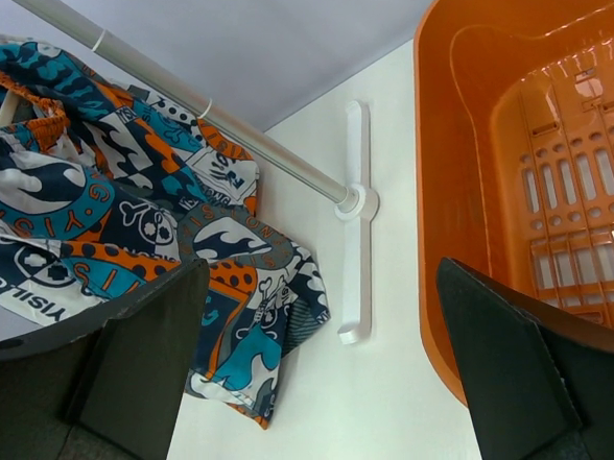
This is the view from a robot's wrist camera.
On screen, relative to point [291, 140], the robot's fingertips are lower.
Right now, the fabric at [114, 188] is 0.36 metres from the gripper tips.
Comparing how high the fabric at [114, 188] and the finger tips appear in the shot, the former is higher.
